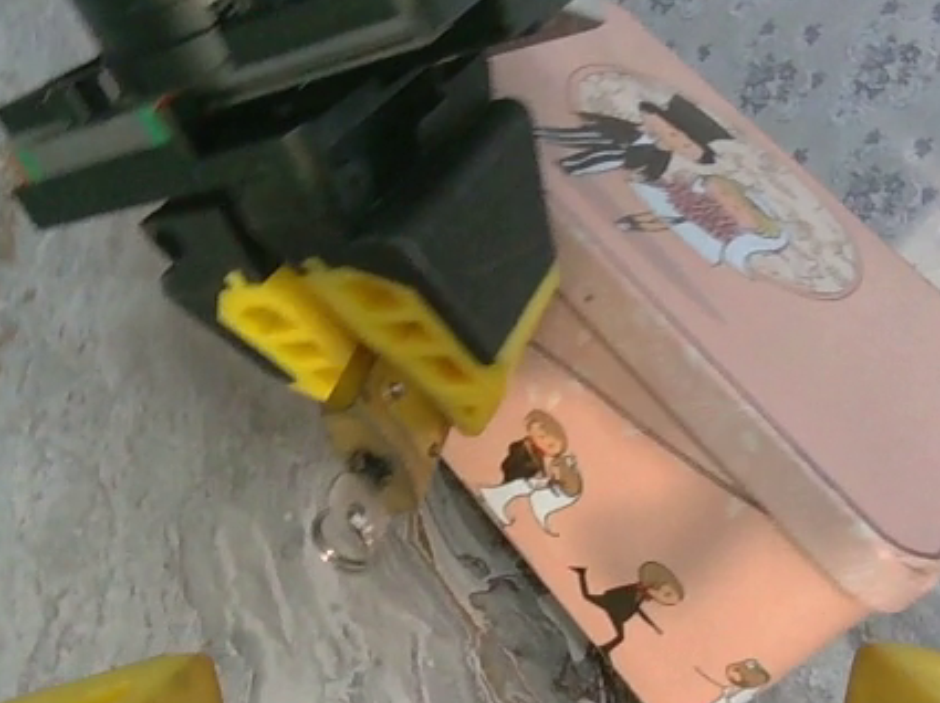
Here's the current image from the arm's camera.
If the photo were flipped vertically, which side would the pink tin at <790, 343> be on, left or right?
right
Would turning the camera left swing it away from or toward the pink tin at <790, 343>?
away from
